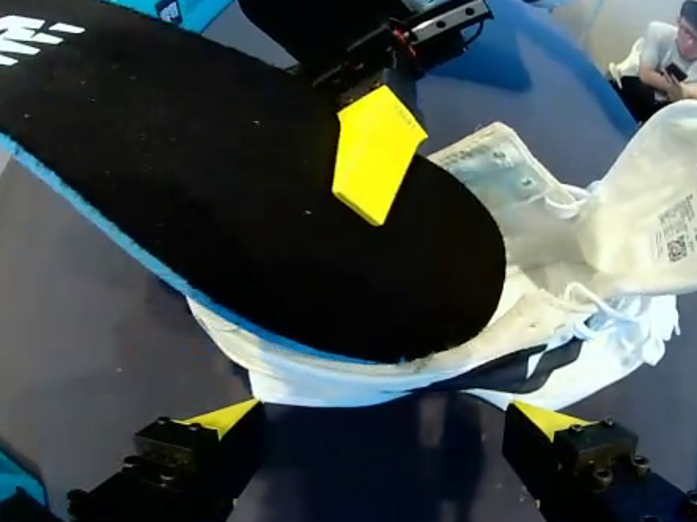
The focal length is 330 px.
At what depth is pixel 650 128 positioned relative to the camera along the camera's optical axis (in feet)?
0.246

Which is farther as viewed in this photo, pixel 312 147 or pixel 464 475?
pixel 464 475

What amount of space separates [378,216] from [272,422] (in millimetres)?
139

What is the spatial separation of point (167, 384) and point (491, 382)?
7.40 inches

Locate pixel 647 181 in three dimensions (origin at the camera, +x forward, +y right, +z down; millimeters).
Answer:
(85, 111, -33)

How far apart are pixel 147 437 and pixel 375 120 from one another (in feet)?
0.358

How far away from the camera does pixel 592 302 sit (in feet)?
0.322

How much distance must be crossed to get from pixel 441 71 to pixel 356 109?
0.952ft

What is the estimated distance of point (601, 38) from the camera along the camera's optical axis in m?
1.257

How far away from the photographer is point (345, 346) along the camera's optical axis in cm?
8.0

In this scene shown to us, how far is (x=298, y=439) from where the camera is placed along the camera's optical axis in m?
0.167

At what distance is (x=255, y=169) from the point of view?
0.075m

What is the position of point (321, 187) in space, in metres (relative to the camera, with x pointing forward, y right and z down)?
(0.087, -0.007, -0.019)

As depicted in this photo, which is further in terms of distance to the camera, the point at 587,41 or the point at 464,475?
the point at 587,41

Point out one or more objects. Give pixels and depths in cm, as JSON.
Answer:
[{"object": "shoe", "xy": [581, 255], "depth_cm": 12.8}]

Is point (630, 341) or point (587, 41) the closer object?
point (630, 341)

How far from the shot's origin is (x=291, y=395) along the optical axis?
16.3 cm

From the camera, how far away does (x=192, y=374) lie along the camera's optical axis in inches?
7.19
